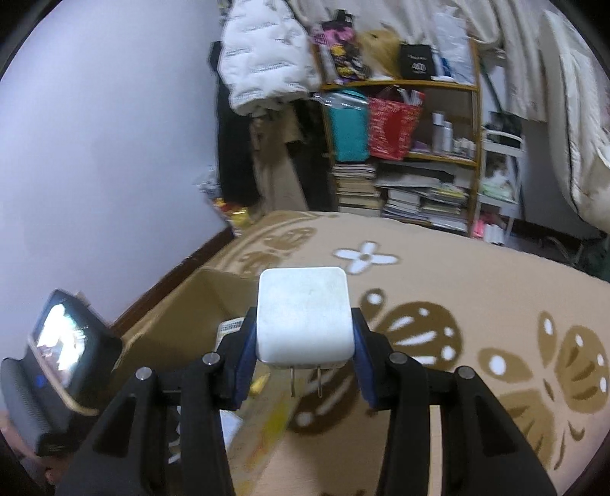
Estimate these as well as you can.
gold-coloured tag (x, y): can't see any gold-coloured tag
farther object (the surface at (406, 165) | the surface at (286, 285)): surface at (406, 165)
